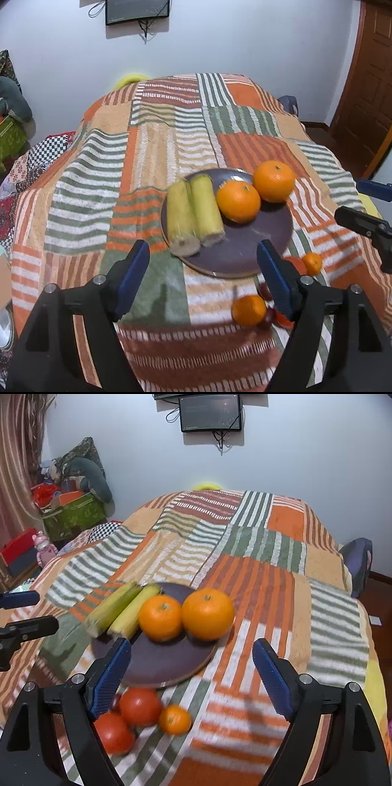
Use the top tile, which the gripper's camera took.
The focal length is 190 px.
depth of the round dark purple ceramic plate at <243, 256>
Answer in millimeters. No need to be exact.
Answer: 225 mm
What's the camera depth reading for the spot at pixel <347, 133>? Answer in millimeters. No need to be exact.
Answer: 1451 mm
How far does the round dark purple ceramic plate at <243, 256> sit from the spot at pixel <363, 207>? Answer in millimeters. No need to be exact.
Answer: 327 mm
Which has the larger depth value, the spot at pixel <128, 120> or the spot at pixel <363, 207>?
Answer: the spot at pixel <128, 120>
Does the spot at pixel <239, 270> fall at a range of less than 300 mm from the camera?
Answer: yes
